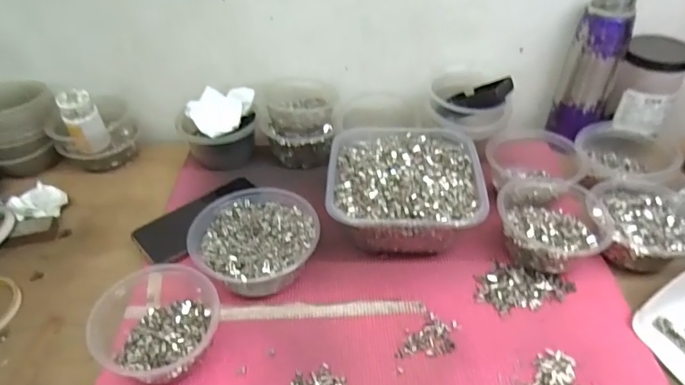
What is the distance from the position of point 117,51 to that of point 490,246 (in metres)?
0.573

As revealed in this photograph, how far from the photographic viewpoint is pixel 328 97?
2.235 ft

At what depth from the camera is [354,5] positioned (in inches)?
25.22

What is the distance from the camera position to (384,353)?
46.4cm

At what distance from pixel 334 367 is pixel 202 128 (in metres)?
0.364

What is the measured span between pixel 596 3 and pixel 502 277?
1.191ft

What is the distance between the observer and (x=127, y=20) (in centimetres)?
66.7

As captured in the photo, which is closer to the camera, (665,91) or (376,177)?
(376,177)

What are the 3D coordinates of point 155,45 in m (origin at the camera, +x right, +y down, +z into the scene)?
(-0.263, -0.207, 0.680)

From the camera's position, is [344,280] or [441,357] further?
[344,280]

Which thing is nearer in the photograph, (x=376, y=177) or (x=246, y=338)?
(x=246, y=338)

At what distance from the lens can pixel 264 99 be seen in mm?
666

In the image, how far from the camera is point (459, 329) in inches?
18.96

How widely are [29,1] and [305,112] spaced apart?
39.7 centimetres

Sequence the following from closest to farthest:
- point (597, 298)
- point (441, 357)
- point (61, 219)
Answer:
point (441, 357)
point (597, 298)
point (61, 219)

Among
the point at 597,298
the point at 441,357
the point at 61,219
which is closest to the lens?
the point at 441,357

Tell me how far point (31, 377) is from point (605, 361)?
1.816 feet

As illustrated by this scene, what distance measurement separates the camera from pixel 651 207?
0.545 metres

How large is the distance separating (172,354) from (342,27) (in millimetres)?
459

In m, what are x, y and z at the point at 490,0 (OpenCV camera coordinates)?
(0.191, -0.249, 0.626)

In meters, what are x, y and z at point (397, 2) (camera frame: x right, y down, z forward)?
(0.073, -0.250, 0.637)

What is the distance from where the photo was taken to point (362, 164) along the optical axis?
1.875 feet

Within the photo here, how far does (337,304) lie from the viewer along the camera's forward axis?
511 mm
